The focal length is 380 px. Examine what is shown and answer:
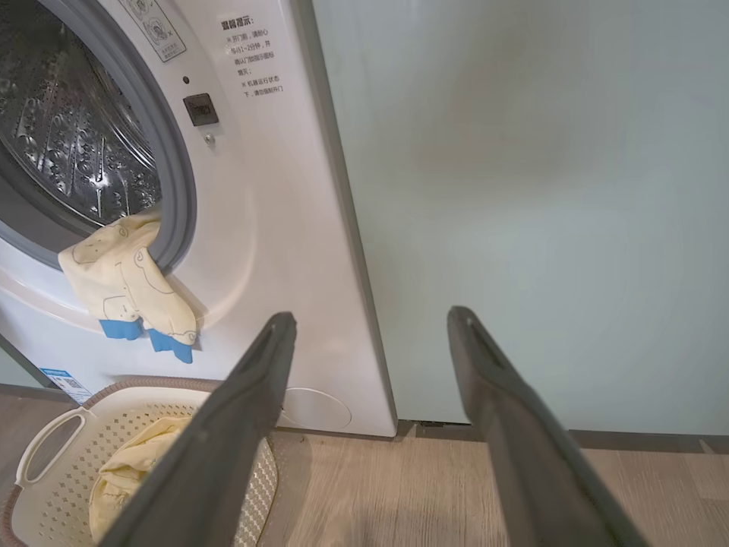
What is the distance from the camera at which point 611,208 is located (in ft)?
0.852

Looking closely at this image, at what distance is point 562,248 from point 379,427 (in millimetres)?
358

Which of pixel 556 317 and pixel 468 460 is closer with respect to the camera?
pixel 556 317

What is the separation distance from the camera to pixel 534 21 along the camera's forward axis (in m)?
0.201

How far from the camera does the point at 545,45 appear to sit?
20.7cm

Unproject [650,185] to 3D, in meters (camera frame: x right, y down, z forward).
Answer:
(0.197, -0.060, 0.244)

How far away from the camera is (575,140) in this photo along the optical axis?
0.236m

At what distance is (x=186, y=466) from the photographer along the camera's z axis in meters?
0.062

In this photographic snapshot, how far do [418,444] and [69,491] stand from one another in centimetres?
48.3

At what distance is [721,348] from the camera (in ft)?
1.055

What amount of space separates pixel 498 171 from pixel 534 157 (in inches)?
0.96

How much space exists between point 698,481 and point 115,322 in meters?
0.765

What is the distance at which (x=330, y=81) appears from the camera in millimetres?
242

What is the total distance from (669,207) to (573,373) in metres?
0.197

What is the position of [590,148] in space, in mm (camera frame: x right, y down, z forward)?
(150, -82, 238)

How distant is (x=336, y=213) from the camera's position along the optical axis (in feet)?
1.004

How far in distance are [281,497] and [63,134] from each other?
572 millimetres

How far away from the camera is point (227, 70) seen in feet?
0.820

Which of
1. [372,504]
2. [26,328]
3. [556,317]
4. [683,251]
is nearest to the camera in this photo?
[683,251]

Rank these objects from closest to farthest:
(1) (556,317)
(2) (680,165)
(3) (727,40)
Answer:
(3) (727,40), (2) (680,165), (1) (556,317)

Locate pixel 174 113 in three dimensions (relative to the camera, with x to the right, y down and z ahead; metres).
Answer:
(-0.152, -0.128, 0.297)

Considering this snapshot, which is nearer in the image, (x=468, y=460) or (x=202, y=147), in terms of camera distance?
(x=202, y=147)

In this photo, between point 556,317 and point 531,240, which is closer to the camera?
point 531,240
